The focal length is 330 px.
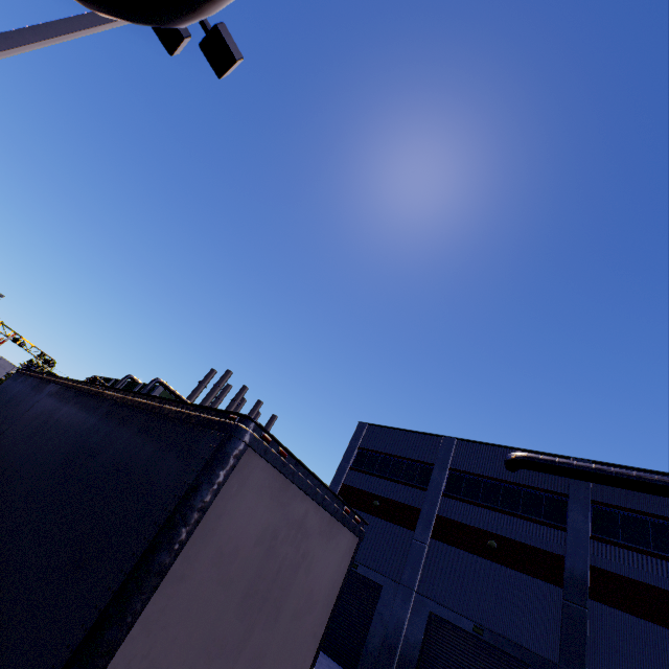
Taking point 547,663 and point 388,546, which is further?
point 388,546

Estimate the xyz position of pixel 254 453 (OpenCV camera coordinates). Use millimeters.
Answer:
(-773, 1146, 3232)

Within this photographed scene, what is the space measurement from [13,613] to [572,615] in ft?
71.2

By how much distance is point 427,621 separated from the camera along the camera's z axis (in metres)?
18.3

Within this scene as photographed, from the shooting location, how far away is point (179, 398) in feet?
200

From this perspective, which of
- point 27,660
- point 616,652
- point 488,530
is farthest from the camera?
point 488,530

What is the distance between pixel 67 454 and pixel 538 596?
2178cm

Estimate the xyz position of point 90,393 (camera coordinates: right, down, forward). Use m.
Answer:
(-4.56, 1.10, 6.25)

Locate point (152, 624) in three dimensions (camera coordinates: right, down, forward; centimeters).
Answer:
(-136, 216, 250)

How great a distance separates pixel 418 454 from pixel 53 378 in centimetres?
2323

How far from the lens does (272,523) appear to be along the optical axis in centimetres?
336

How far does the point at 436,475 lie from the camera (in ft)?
77.4

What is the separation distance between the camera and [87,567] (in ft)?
9.30

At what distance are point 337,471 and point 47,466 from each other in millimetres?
25418

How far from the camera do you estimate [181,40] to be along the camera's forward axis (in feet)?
22.6

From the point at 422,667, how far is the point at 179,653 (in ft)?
70.9

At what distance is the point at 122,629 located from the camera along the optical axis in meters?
2.36

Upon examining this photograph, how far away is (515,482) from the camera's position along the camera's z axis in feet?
68.7

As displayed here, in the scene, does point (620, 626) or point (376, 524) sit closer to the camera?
point (620, 626)

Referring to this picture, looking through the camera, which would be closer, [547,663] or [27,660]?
[27,660]

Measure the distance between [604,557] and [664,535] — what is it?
115 inches

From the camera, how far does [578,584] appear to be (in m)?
16.2

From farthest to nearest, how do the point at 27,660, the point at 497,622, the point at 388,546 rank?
1. the point at 388,546
2. the point at 497,622
3. the point at 27,660
